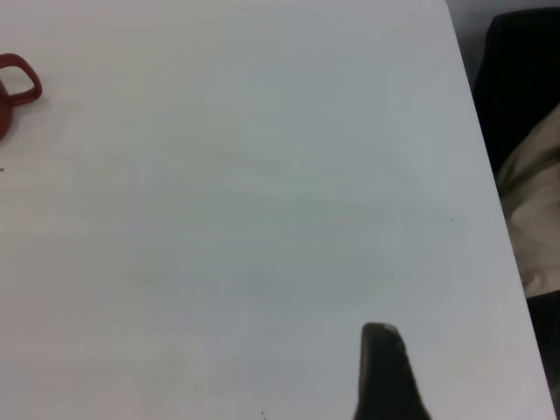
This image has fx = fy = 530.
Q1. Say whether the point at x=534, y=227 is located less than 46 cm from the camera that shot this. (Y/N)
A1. N.

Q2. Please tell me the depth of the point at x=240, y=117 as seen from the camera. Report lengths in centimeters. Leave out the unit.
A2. 57.2

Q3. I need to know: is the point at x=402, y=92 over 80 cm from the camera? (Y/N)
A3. N.

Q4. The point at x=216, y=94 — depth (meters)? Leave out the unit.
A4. 0.585

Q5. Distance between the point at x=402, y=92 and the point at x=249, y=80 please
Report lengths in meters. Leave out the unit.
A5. 0.174

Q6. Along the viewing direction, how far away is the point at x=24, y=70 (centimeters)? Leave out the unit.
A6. 52.7

